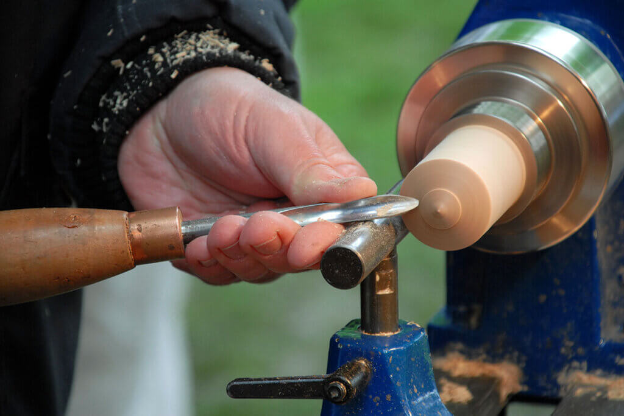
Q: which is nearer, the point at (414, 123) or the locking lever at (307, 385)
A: locking lever at (307, 385)
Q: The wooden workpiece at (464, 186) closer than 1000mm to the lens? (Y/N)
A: Y
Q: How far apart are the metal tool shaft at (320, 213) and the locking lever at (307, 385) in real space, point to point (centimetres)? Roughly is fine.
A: 9
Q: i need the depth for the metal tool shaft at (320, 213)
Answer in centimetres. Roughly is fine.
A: 51
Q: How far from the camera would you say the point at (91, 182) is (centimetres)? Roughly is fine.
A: 70
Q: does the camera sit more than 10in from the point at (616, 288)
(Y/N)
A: Y
